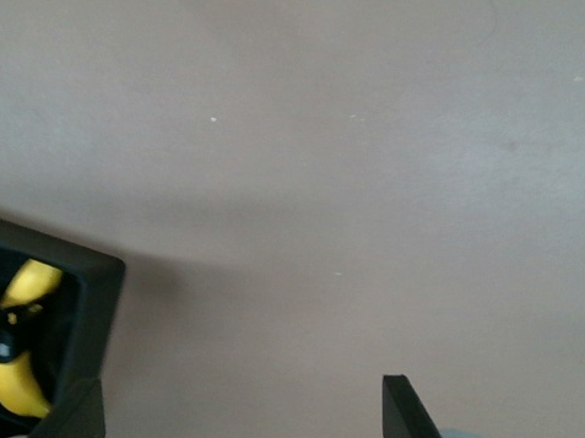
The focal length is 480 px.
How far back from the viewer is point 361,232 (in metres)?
0.46

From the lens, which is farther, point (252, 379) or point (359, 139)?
point (252, 379)

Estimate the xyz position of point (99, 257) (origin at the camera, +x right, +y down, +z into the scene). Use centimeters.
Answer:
(-19.4, 3.8, 47.1)

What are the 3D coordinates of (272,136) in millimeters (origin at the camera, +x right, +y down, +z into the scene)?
(-19, -81, 466)

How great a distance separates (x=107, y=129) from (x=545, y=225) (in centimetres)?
43.9

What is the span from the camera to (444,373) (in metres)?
0.47

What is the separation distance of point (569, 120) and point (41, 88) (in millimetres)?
522

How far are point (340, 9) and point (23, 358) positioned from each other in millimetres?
463

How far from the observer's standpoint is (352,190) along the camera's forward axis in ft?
1.51

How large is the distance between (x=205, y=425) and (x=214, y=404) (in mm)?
26

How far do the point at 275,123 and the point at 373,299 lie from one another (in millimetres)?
198

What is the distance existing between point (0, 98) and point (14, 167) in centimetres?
7.5

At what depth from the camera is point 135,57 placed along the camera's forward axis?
474 mm

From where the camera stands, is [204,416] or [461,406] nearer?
[461,406]

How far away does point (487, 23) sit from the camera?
435 millimetres

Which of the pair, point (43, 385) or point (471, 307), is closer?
point (471, 307)

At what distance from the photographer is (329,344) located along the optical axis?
47.8 cm

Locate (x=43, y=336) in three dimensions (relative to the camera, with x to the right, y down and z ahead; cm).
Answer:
(-26.7, 12.6, 49.9)

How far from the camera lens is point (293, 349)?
1.583 ft

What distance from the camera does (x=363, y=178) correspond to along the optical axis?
0.46 meters

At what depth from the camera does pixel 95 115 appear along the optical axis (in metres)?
0.48
